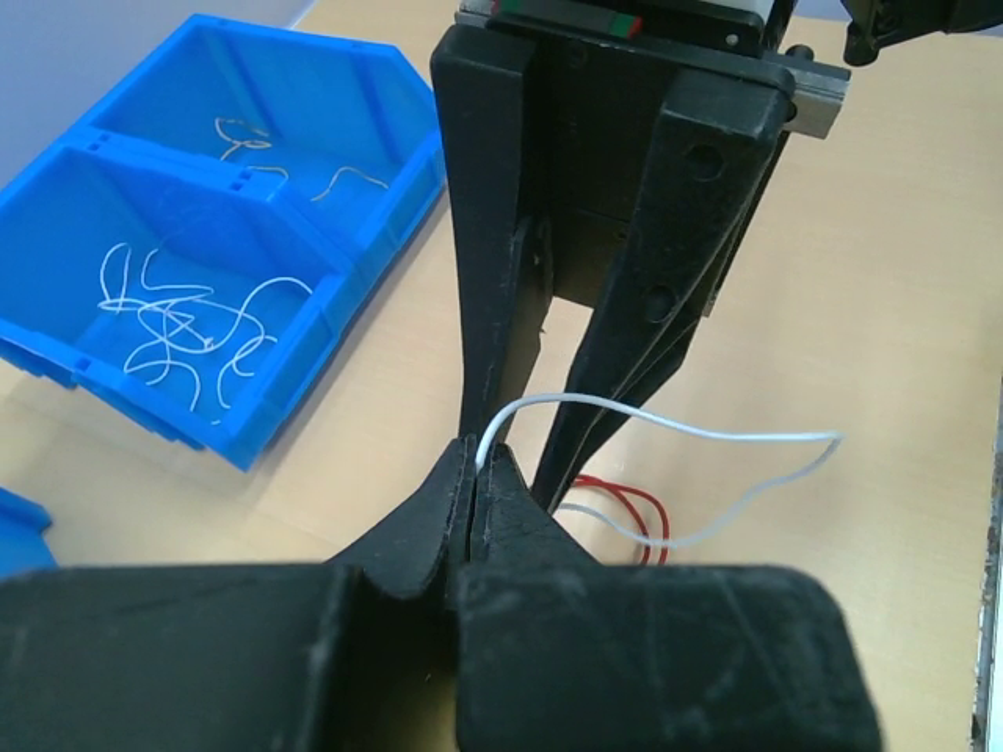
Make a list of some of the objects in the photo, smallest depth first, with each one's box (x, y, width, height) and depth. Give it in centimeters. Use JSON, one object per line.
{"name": "blue plastic bin", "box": [0, 487, 56, 91], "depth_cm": 39.5}
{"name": "blue plastic bin", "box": [0, 16, 445, 452], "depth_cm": 50.1}

